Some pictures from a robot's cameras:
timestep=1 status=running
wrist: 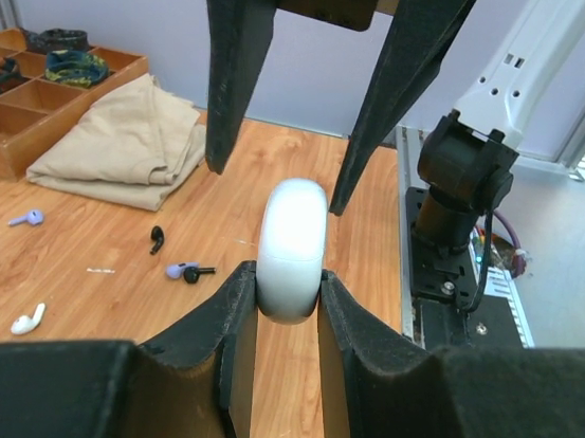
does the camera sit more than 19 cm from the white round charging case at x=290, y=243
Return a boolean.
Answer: false
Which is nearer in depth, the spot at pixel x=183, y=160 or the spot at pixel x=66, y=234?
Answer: the spot at pixel x=66, y=234
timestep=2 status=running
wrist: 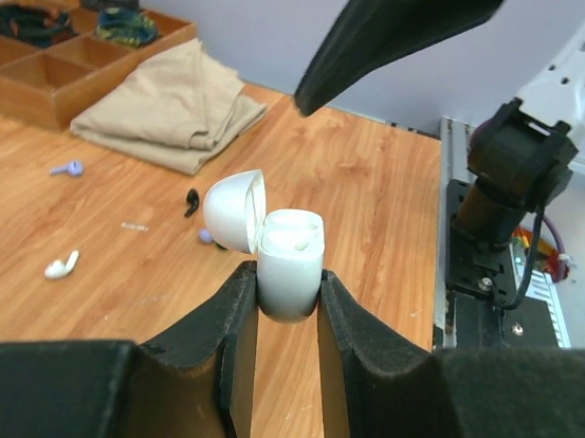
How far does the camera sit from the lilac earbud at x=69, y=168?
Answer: roughly 43.4 cm
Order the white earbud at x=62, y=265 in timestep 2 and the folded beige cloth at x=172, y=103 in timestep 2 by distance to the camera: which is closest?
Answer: the white earbud
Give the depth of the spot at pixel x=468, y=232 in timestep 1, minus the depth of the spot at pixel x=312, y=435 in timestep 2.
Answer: 18.1 cm
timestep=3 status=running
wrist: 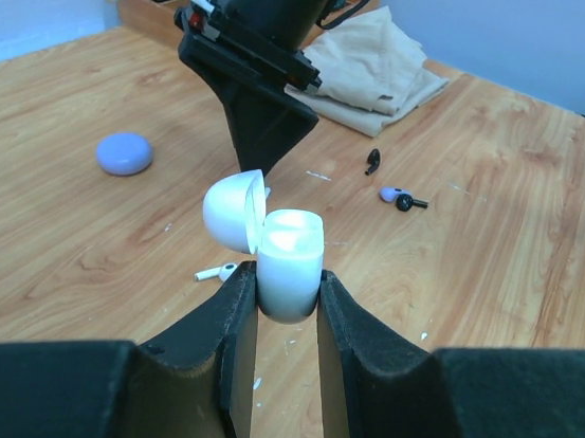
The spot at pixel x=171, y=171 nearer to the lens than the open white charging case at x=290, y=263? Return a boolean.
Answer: false
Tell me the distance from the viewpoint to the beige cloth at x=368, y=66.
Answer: roughly 53.8 cm
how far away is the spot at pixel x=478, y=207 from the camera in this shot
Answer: roughly 41.0 cm
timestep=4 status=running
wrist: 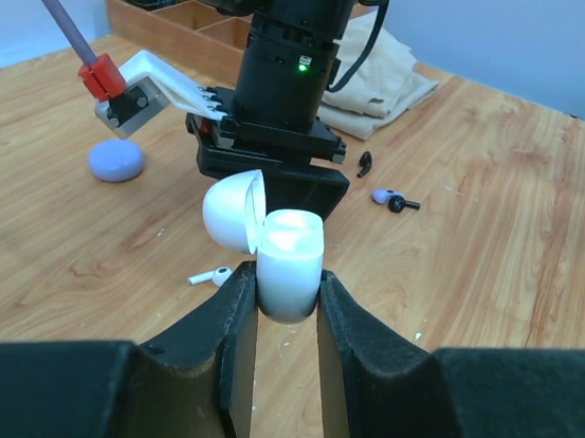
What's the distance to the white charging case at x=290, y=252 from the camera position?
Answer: roughly 11.8 cm
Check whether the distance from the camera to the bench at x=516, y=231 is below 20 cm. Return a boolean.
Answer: false
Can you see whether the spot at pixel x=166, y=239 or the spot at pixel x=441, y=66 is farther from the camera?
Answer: the spot at pixel x=441, y=66
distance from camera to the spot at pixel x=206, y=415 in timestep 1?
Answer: roughly 6.1 cm
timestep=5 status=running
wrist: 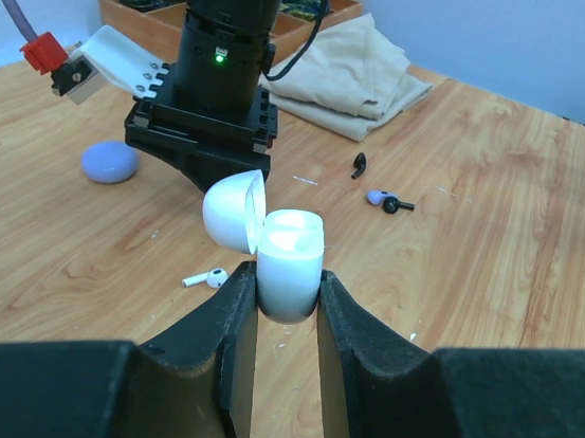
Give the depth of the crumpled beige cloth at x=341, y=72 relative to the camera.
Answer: roughly 54.7 cm
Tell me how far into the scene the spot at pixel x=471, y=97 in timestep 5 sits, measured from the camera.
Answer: roughly 60.8 cm
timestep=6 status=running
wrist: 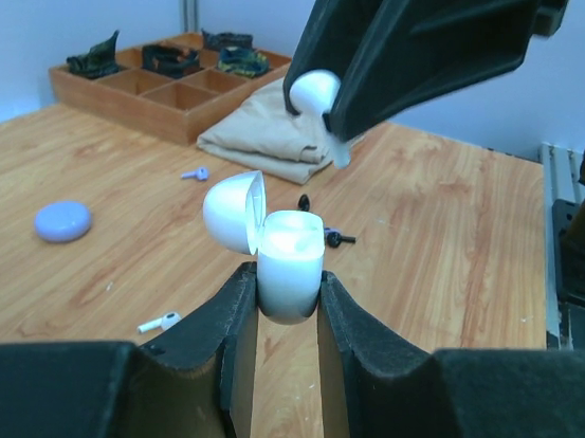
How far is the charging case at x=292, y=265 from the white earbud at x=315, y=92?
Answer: roughly 5.2 cm
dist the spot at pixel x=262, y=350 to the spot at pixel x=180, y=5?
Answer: roughly 79.0 cm
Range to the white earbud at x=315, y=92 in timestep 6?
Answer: roughly 12.6 cm
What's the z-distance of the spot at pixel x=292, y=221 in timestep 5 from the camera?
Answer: roughly 12.8 cm
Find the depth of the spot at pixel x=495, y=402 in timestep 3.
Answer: roughly 3.1 cm
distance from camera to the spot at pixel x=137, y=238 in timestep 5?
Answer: roughly 33.6 cm
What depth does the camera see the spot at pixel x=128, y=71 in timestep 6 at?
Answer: roughly 64.2 cm
